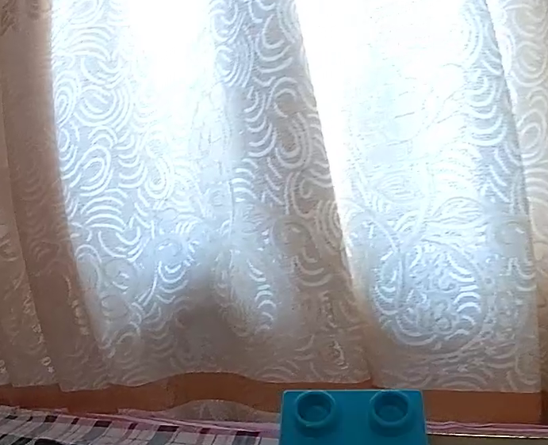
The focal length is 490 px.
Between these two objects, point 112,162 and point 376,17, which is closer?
point 376,17

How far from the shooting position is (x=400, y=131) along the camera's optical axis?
0.352 m

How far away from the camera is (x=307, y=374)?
0.405m

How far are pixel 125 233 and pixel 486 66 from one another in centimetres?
34.3

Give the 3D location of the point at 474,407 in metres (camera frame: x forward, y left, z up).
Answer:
(0.354, -0.165, -0.147)

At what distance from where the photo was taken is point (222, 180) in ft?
1.408

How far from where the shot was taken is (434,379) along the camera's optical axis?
1.201 feet

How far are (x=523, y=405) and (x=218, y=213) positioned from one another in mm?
314

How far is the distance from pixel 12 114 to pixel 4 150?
2.00 inches

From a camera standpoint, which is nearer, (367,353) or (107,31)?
(367,353)

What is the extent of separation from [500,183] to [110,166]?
33.9 cm

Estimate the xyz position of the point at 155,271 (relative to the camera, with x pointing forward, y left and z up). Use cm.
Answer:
(47.2, 11.7, -4.4)

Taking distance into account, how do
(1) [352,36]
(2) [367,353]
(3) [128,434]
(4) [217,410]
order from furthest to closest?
(4) [217,410]
(3) [128,434]
(2) [367,353]
(1) [352,36]

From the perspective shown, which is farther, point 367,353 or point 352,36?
point 367,353

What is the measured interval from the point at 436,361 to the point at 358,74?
23.7cm

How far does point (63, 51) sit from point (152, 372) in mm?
345

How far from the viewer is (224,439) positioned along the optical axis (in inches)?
15.35

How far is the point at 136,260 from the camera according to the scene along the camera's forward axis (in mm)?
464

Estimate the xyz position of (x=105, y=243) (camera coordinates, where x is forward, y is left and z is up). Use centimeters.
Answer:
(45.2, 16.1, -1.2)

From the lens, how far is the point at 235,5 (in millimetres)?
381

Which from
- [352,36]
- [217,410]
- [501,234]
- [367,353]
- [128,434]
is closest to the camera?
[501,234]

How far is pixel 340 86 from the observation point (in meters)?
0.371

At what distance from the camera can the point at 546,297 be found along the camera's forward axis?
0.334 m
